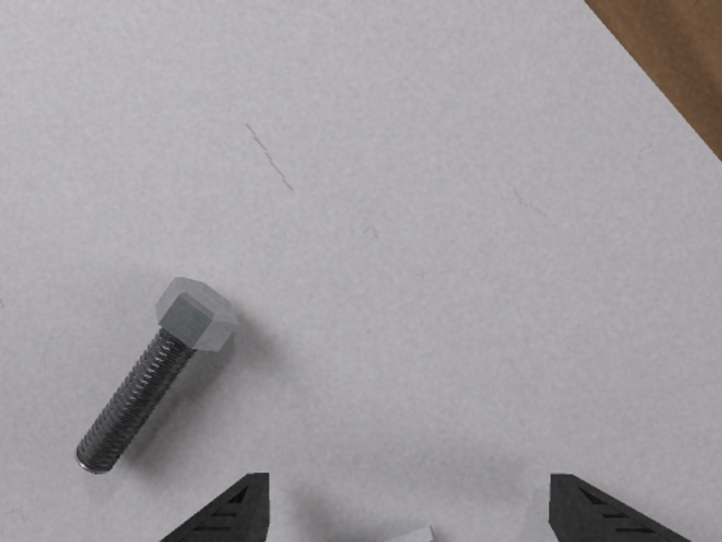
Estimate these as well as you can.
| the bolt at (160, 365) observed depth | 10.3 cm |
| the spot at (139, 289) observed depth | 11.1 cm |
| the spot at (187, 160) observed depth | 10.8 cm |
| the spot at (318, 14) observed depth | 10.4 cm |
